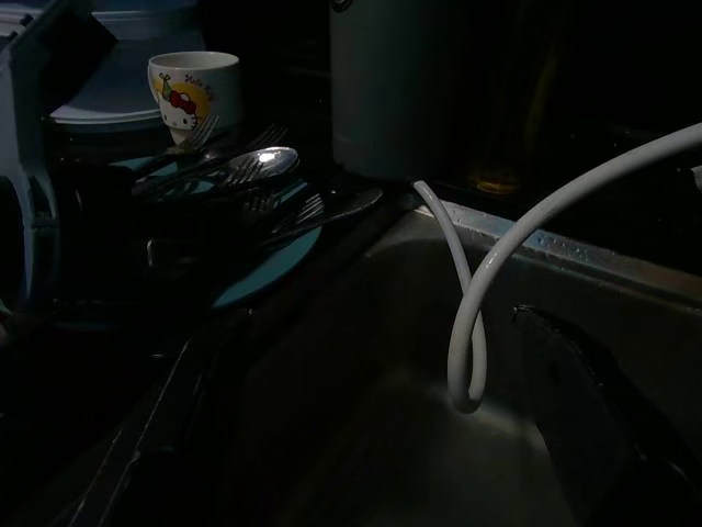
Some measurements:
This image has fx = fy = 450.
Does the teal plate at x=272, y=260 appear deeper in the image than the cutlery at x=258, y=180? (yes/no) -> no
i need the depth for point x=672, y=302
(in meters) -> approximately 0.327 m
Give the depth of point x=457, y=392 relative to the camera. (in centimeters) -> approximately 25.3 cm
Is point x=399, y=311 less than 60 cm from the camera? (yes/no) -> yes
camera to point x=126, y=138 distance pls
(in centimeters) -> approximately 47.4 cm
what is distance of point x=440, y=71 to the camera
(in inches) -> approximately 14.0 in
